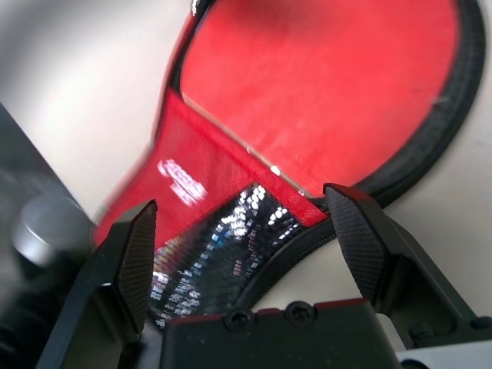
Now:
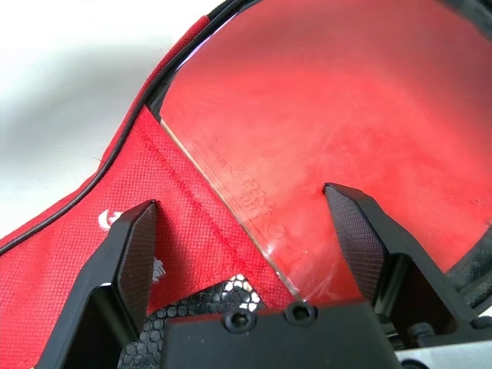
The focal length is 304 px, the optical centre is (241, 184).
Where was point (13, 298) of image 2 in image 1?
hidden
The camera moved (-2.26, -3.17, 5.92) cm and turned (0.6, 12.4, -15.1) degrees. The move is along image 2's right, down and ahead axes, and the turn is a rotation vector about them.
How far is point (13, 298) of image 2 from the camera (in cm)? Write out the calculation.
In image 1: hidden, so can't triangulate
Depth by eye ≈ 14.5 cm
